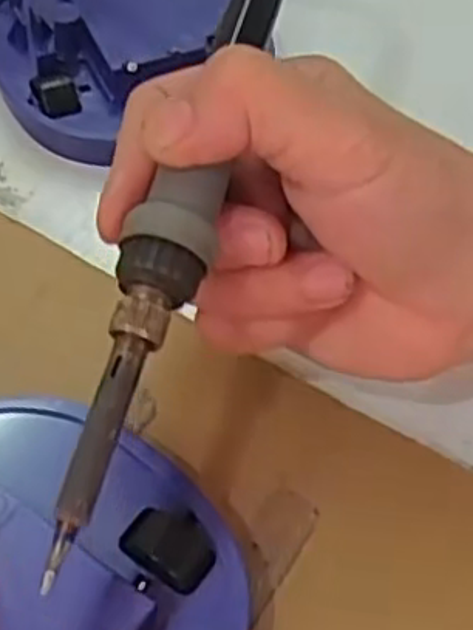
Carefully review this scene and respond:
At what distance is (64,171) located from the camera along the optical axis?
339 millimetres

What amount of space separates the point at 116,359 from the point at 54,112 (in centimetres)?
15.2

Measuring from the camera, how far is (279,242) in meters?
0.23

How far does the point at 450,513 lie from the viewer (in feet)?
0.88

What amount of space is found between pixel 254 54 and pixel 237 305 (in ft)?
0.21

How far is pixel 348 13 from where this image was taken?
0.40 metres

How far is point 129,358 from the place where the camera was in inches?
8.24

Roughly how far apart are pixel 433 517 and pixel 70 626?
4.21 inches

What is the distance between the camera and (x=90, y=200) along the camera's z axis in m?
0.33

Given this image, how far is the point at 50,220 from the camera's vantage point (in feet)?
1.07

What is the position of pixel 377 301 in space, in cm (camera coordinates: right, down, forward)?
(3.6, -0.4, 24.7)

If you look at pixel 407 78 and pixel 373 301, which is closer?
pixel 373 301

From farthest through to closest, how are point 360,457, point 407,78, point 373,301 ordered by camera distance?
point 407,78 > point 360,457 > point 373,301

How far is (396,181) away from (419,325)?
0.04 m

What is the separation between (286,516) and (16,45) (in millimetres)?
205

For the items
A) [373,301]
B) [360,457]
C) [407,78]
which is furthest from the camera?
[407,78]

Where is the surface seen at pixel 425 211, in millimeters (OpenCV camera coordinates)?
(44, -24, 221)

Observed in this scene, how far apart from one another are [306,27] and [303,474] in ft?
0.71

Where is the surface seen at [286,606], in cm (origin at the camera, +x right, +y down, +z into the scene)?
(1.3, 7.5, 24.7)

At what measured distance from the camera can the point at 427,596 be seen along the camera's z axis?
0.26m

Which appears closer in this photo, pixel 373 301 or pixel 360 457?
pixel 373 301

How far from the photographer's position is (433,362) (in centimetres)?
25.5
